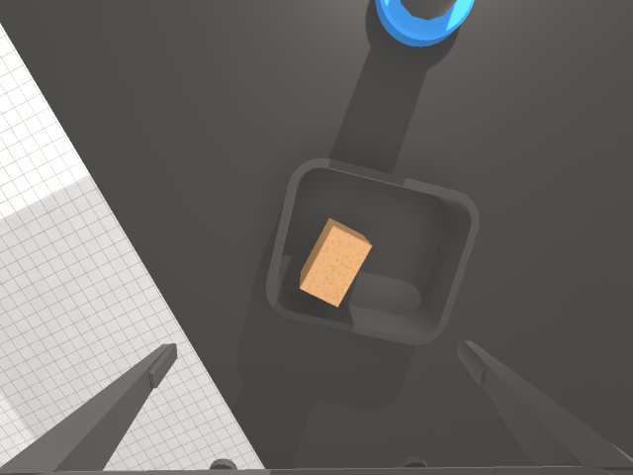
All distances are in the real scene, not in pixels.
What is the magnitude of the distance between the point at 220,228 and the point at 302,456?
29.5cm

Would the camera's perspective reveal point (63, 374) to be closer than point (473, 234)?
No

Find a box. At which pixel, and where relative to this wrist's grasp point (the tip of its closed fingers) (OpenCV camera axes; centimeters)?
[333, 262], offset (1.6, -1.7, 19.0)

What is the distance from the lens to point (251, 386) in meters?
0.403

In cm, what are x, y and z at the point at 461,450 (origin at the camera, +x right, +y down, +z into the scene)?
(17.9, 26.3, 42.6)

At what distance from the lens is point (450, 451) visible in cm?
42.6

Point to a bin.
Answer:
(398, 260)

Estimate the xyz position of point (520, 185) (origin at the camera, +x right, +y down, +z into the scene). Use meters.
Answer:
(0.217, -0.055, 0.367)

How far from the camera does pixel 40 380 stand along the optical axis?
1050mm

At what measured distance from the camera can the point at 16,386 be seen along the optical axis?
1.052 m

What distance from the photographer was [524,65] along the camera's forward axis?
1.130 feet

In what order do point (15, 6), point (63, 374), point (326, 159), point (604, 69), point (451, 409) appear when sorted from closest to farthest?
point (326, 159) → point (15, 6) → point (604, 69) → point (451, 409) → point (63, 374)

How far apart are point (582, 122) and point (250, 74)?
0.341 m

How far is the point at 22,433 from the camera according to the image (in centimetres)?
108.2

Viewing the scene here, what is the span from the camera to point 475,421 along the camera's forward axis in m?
0.418

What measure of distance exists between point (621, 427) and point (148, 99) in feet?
2.170

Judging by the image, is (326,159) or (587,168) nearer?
(326,159)

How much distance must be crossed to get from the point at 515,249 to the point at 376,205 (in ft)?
0.537

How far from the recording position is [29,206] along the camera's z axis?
3.126ft
